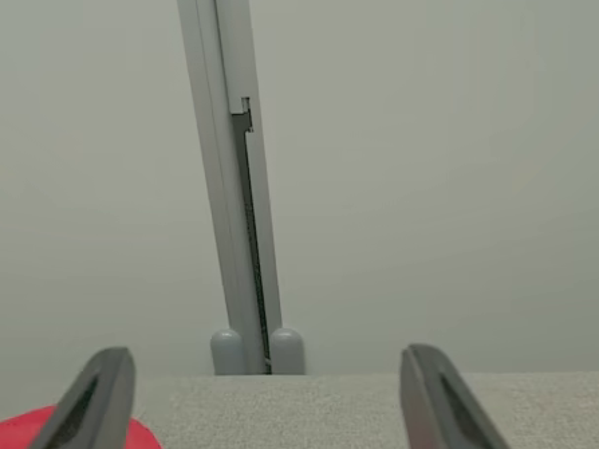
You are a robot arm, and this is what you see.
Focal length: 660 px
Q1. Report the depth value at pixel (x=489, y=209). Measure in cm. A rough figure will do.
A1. 68

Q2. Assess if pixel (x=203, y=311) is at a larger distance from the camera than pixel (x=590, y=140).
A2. Yes

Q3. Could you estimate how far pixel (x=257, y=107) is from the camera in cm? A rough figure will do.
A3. 67

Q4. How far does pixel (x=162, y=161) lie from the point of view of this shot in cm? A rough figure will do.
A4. 70

